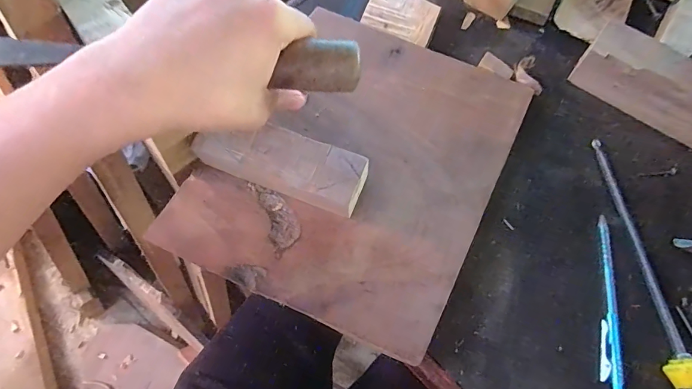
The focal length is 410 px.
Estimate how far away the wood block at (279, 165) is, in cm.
32.0
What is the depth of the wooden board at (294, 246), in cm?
33.8
